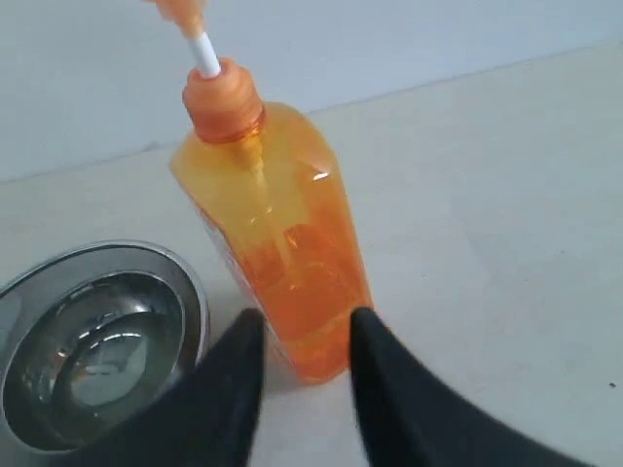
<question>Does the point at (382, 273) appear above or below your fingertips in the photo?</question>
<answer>Above</answer>
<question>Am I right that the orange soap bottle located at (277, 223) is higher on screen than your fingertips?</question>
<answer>Yes</answer>
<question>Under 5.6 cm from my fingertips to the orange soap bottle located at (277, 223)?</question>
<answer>No</answer>
